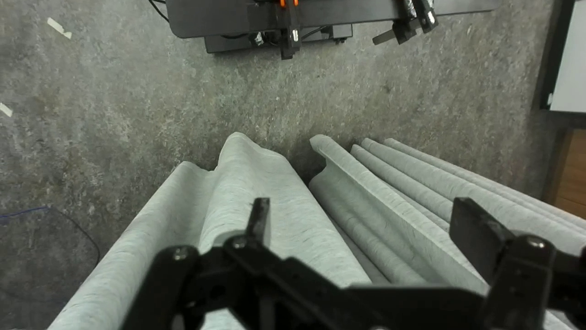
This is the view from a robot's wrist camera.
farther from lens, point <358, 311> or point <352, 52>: Point <352, 52>.
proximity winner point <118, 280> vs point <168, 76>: Point <118, 280>.
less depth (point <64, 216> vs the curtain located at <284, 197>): The curtain located at <284, 197>.
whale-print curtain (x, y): Not in this picture.
